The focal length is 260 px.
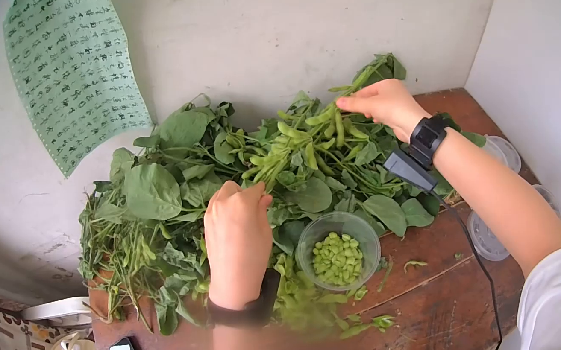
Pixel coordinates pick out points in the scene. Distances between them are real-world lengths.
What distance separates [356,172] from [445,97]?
41.2cm

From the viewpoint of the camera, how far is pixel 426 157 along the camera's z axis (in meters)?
0.28

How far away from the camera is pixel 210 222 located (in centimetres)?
26.9

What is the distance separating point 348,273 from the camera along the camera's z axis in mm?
379

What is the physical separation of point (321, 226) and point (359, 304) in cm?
14.3

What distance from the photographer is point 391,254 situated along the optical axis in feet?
1.28

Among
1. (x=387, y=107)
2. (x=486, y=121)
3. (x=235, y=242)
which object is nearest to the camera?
(x=235, y=242)

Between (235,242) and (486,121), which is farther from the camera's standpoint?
(486,121)

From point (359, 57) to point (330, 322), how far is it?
0.50 metres

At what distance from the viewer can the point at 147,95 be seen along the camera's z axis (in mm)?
447

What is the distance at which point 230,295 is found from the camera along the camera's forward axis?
0.24 metres

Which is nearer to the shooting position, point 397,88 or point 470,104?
point 397,88

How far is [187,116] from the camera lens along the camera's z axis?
0.42 metres

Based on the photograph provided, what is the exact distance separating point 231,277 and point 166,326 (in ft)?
0.85

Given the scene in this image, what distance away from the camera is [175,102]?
474mm

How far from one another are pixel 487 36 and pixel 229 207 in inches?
29.48

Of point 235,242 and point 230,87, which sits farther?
point 230,87

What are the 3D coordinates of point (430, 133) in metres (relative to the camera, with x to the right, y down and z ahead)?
(0.166, -0.049, 0.259)

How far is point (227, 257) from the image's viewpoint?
0.25m

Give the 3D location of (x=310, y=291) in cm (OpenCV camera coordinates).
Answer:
(3.8, 17.0, 35.6)

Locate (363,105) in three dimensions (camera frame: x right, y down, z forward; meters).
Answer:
(0.110, -0.097, 0.338)

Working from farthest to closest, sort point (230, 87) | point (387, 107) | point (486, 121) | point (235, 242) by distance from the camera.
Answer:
point (486, 121), point (230, 87), point (387, 107), point (235, 242)

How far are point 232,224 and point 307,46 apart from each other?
0.36 m
